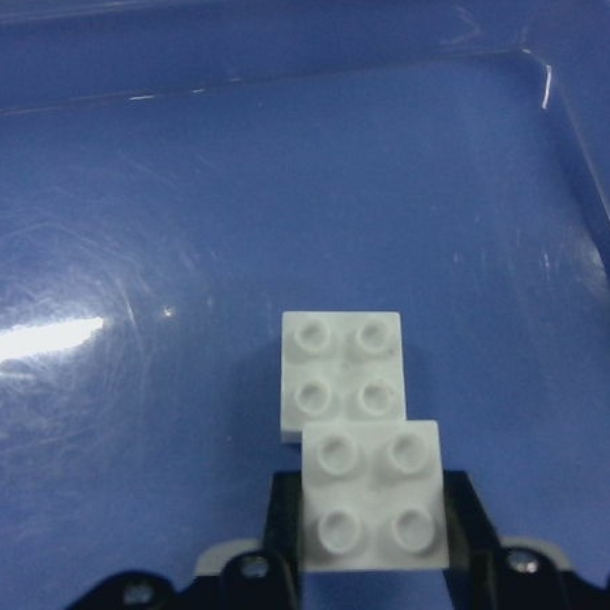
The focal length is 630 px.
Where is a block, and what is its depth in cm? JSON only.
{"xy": [373, 508], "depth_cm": 14.3}
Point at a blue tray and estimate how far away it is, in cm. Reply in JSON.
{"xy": [137, 167], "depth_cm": 21.1}
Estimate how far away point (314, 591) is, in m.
0.16
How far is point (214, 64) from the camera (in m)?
0.22
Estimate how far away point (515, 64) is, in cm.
23.4
